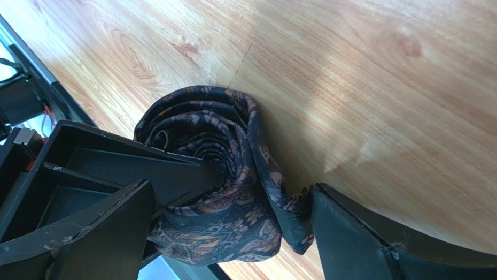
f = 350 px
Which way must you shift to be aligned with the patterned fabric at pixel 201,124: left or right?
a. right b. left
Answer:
b
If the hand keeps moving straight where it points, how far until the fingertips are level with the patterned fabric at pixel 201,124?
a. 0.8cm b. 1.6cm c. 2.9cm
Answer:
c
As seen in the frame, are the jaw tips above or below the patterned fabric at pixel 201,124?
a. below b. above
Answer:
a
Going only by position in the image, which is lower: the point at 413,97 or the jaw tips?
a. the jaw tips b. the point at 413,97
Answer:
a
